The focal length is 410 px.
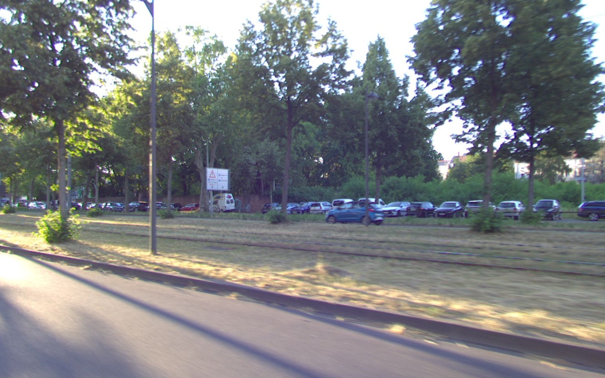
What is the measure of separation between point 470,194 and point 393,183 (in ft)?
27.9

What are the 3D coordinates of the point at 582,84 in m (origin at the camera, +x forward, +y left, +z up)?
(13.40, -8.95, 3.25)

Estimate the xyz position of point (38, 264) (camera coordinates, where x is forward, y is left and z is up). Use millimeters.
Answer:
(9412, 6225, -1728)

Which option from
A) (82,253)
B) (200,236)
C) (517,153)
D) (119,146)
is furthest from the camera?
(119,146)

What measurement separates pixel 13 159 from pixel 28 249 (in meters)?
39.6

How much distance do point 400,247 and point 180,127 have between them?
1913 centimetres

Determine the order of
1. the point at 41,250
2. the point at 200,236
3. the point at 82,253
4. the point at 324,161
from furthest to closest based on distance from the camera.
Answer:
the point at 324,161 > the point at 200,236 > the point at 41,250 > the point at 82,253

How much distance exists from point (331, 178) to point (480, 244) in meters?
63.7

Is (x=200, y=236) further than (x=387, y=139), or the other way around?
(x=387, y=139)

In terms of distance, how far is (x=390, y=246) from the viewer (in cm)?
1191

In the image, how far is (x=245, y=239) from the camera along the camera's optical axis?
556 inches

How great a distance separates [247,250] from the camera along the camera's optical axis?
1107cm

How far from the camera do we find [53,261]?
31.6ft

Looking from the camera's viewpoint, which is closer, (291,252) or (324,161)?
(291,252)

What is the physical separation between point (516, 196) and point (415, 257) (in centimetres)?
4060

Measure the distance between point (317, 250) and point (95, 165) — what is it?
2854cm

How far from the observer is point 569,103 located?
45.4ft

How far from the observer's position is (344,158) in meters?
72.4

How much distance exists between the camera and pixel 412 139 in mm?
29628

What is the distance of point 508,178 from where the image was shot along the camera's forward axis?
47.0 meters

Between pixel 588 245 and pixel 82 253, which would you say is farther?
pixel 588 245

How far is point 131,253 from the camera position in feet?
33.0

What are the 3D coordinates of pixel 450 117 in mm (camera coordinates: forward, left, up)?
(16213, -5778, 2721)
